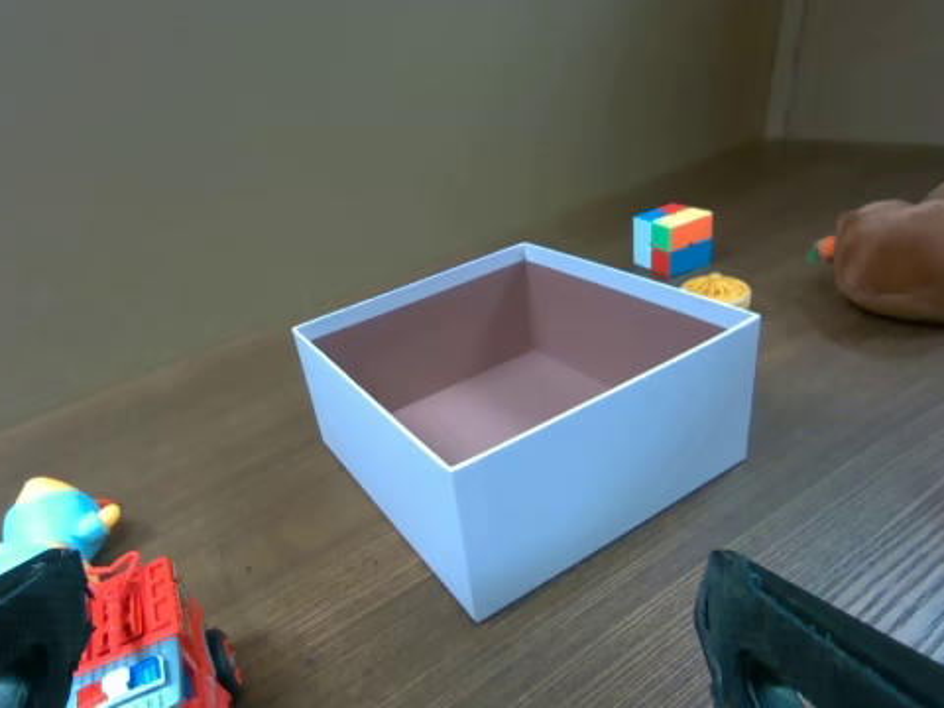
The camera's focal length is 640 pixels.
Does the left side of the frame lie nearer to the wheel at [221, 648] than the right side does?
=> Yes.
Looking at this photo's reflection in a mirror, which side of the picture is the wheel at [221, 648] on, right or left?
=> Right.
